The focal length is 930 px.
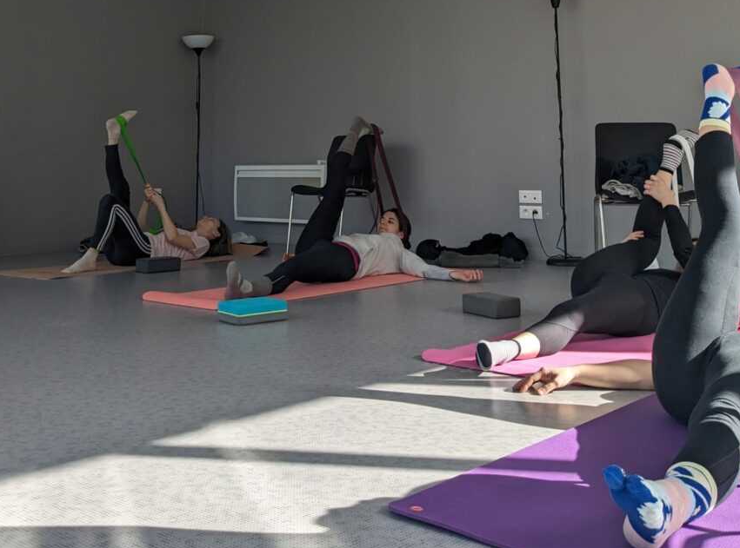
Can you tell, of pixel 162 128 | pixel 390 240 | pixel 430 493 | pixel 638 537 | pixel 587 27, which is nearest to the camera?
pixel 638 537

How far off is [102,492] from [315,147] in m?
6.27

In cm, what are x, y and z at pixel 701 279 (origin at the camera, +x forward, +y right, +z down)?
(201, 71, 1)

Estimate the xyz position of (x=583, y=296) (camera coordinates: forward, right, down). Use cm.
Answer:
(326, 74, 8)

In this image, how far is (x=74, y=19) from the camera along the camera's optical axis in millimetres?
7585

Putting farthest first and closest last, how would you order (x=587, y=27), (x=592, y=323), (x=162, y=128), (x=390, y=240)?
(x=162, y=128)
(x=587, y=27)
(x=390, y=240)
(x=592, y=323)

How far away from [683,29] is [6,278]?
4.62 metres

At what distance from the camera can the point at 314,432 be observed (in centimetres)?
241

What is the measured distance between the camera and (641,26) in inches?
250

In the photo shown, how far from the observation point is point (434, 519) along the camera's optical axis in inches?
69.8

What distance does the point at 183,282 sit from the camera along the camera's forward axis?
555cm

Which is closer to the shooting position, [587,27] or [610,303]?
[610,303]

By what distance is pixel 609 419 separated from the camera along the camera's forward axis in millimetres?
2443

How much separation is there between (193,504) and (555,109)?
17.8 ft

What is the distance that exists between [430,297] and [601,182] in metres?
1.75

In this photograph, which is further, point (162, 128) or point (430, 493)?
point (162, 128)

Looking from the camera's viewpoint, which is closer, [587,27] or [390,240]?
[390,240]

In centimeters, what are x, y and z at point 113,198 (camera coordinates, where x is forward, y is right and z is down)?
(581, -161, -47)

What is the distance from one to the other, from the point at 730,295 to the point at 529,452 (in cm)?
57

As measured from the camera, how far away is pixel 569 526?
1.72 m

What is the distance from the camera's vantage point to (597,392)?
2828 mm

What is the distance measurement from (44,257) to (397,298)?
3.42 metres

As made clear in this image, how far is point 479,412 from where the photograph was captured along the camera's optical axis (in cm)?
261
